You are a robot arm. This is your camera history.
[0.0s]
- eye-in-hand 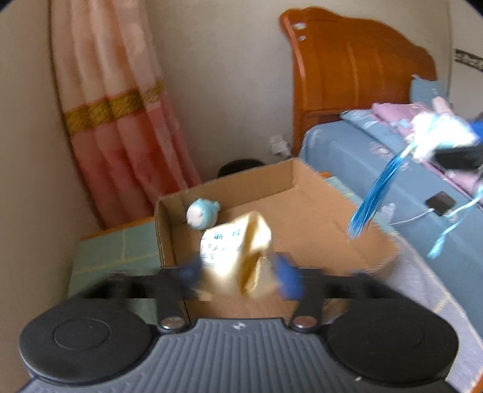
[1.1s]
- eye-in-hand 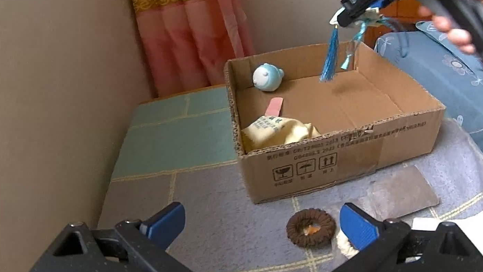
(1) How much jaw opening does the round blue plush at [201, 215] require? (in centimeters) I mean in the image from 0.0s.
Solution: 4.8
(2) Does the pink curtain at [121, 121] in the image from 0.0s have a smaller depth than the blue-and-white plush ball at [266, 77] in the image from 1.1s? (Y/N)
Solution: N
